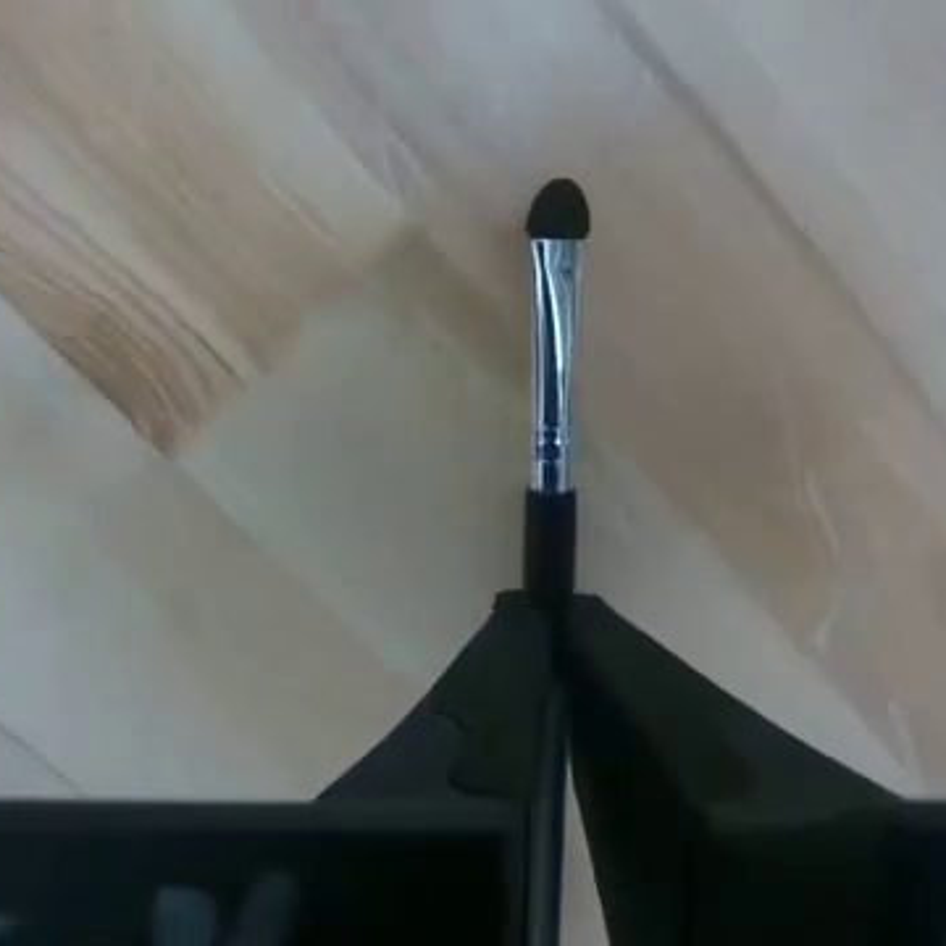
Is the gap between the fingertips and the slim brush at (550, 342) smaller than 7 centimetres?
yes

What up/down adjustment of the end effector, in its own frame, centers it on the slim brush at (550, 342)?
up by 3.4 centimetres

